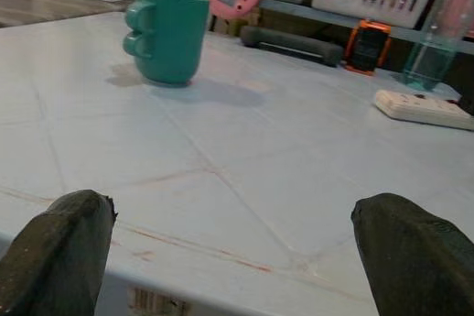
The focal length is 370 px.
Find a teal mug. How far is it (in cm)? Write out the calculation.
Location: (169, 33)
Edge pixels: (130, 28), (202, 43)
Size in pixels = sqrt((202 - 130)^2 + (43 - 28)^2) = 74 px
Real size ≈ 7.9 cm
Distance from the camera = focal length * real size / size in pixels = 370 * 7.9 / 74 = 39.5 cm
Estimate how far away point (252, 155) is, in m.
0.319
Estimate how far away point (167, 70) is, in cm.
41.5
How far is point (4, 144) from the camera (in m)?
0.261
